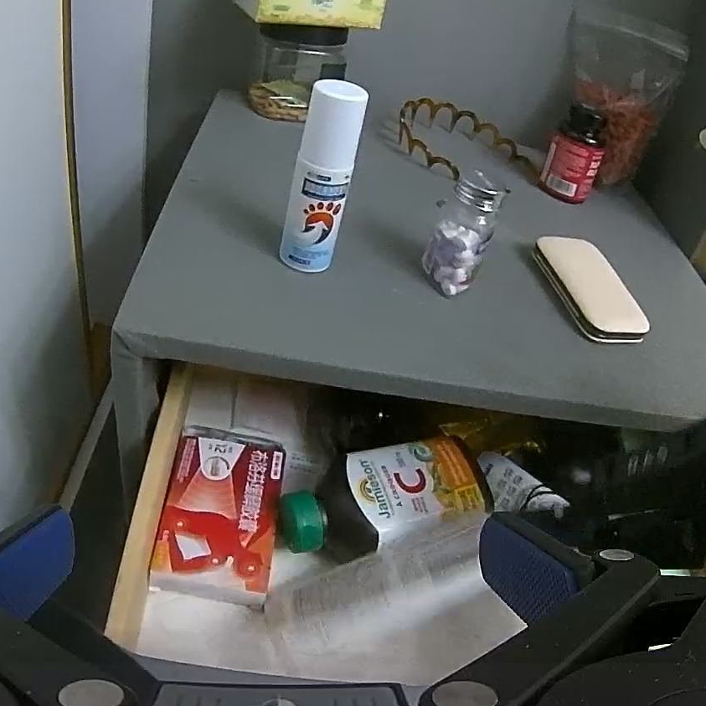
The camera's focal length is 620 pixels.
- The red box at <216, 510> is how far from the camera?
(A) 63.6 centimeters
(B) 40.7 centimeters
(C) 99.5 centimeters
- (B) 40.7 centimeters
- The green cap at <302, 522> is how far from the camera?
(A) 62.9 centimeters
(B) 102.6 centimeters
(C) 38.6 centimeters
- (C) 38.6 centimeters
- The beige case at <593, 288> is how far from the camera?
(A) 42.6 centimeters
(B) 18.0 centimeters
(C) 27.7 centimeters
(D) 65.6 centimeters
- (A) 42.6 centimeters
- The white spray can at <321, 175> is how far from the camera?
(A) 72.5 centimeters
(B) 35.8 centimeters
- (B) 35.8 centimeters
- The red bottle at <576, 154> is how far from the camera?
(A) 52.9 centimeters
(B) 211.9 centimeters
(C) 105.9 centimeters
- (A) 52.9 centimeters
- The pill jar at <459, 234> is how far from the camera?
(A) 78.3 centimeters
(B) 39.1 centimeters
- (B) 39.1 centimeters
